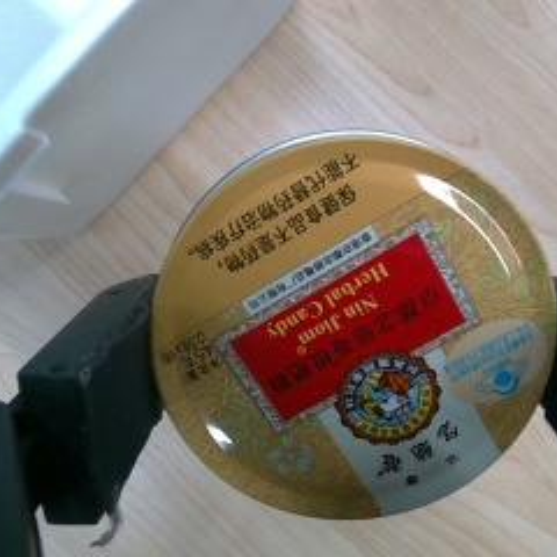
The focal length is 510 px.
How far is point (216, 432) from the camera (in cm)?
7.9
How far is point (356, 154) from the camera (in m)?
0.07
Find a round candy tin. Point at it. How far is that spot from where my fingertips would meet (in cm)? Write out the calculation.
Where the fingertips would meet: pixel (345, 307), depth ≈ 11.2 cm
Round candy tin: pixel (356, 300), depth ≈ 7.4 cm
Ahead = object depth − fingertip depth = 7.4 − 11.2 = -3.8 cm
Right of the fingertips ≈ -0.1 cm
Down from the fingertips ≈ -0.3 cm
Straight-line distance = √(ahead² + right² + down²) = √((-3.8)² + (-0.1)² + (-0.3)²) = 3.8 cm
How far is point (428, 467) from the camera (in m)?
0.08
